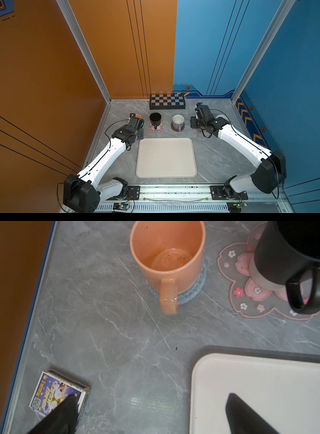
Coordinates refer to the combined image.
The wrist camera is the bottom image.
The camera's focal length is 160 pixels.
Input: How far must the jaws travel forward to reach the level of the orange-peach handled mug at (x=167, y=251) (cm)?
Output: It's 23.0cm.
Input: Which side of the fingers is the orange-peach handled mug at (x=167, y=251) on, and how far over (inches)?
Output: Maybe 1.2in right.
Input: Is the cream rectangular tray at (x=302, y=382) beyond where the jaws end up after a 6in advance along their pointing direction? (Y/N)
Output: N
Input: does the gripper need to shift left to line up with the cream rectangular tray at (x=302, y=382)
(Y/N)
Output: N
